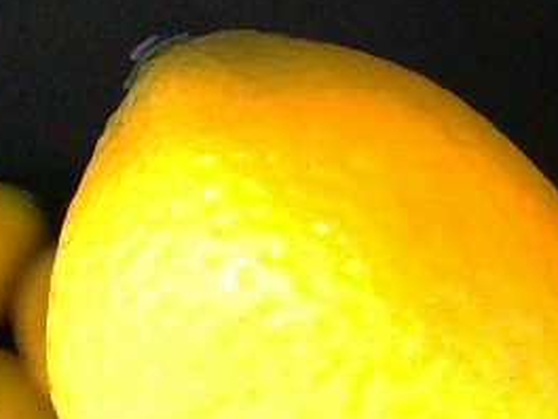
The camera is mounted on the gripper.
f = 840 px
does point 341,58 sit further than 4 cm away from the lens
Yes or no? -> yes
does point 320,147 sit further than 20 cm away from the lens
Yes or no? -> no
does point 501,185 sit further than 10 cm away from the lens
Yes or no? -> no
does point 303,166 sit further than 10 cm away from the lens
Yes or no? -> no
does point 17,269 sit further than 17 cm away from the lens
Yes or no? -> yes
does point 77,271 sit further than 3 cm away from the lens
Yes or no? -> yes
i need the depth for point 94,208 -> 7.7 cm
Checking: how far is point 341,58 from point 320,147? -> 1.5 cm
